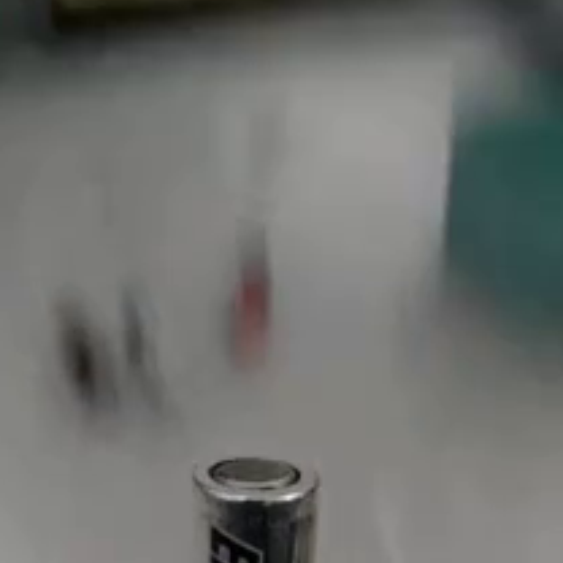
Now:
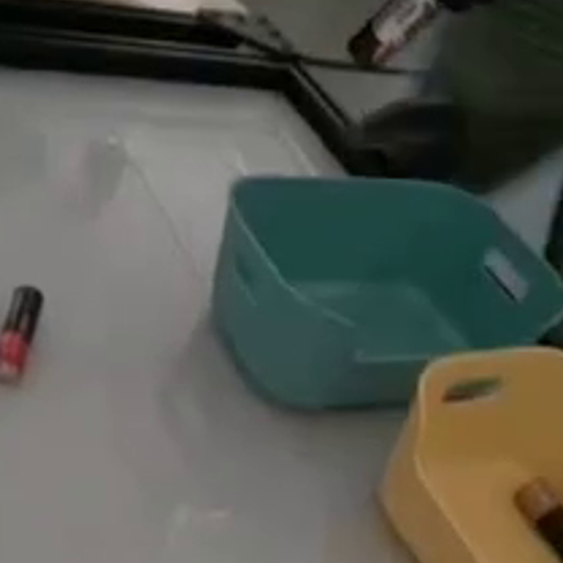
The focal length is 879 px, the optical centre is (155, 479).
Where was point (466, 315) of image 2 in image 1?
out of view
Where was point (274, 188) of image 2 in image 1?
[492, 107]
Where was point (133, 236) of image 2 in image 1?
[342, 188]
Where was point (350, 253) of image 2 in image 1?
out of view
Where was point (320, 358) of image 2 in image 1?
out of view
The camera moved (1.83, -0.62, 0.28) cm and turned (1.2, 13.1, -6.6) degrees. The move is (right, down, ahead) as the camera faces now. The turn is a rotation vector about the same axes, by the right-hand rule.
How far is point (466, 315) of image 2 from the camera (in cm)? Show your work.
Same point in image 1: out of view, so can't triangulate
Estimated depth ≈ 45.2 cm
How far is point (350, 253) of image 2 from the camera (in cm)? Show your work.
Same point in image 1: out of view, so can't triangulate
Estimated depth ≈ 44.4 cm
